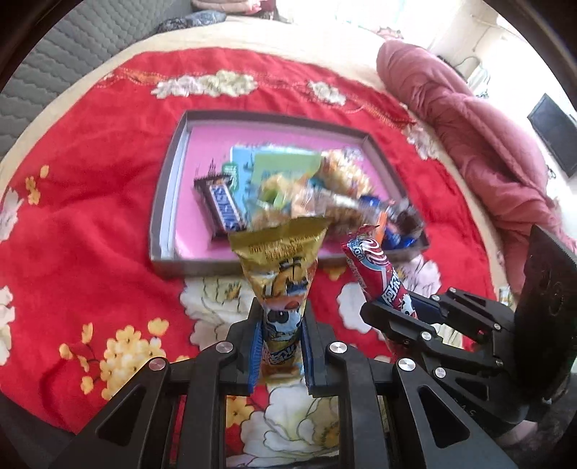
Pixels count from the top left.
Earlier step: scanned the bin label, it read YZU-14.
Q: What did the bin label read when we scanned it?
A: The bin label read YZU-14.
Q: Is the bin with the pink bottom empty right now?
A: No, it has a bunch of packaged items in it.
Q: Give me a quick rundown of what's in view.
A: Black robot grippers are working over a red cloth with white and yellow flowers, with a gold cone-shaped packet and a red patterned packet near their jaws. Behind them is a grey-rimmed box with a pink bottom holding assorted colorful packages. A pink blanket is bunched up on the right side.
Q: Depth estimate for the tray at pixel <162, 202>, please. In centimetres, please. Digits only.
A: 18.5
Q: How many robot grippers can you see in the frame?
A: Two grippers.
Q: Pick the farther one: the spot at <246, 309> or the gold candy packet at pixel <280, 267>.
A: spot at <246, 309>
